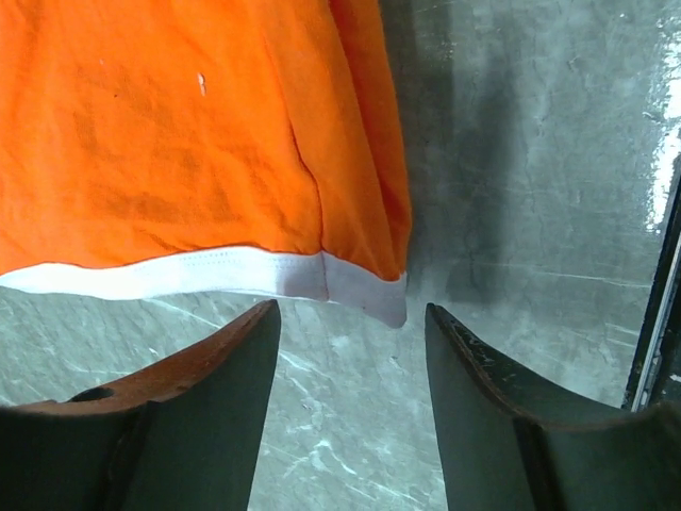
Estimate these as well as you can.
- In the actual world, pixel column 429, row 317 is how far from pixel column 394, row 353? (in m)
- Straight line: 0.048 m.
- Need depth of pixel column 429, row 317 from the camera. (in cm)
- It's about 13.4 cm away.
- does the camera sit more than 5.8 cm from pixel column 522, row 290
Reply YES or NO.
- YES
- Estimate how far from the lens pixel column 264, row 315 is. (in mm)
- About 128 mm from the camera.
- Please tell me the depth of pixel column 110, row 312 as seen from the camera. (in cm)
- Close to 22.3 cm.
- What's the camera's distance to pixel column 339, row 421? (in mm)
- Estimated at 205 mm.
